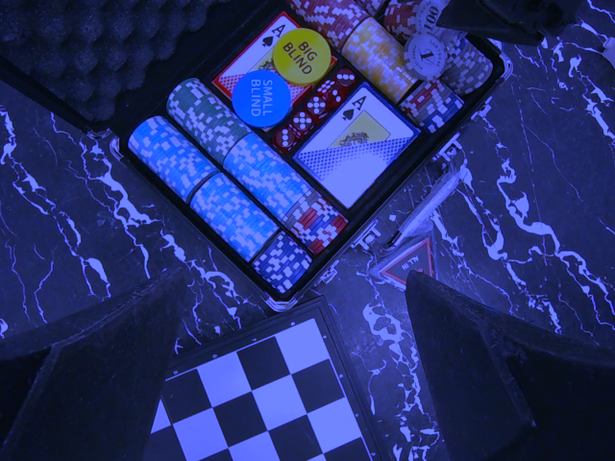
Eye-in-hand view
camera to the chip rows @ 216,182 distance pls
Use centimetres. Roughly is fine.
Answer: 30 cm
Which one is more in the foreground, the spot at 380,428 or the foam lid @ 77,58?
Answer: the foam lid @ 77,58
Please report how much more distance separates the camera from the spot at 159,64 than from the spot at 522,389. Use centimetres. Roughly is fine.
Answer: 24 cm
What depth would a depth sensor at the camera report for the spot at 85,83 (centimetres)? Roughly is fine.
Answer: 27 cm
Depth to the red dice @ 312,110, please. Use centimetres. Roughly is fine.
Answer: 33 cm
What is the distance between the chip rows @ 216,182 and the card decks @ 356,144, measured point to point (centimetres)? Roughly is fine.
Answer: 12 cm
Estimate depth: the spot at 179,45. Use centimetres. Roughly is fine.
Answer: 31 cm
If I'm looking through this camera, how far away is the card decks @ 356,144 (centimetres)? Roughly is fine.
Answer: 32 cm
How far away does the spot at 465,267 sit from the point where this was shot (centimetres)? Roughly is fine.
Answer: 35 cm
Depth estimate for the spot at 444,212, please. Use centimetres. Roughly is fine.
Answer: 35 cm
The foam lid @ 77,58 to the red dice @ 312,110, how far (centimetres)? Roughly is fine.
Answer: 18 cm
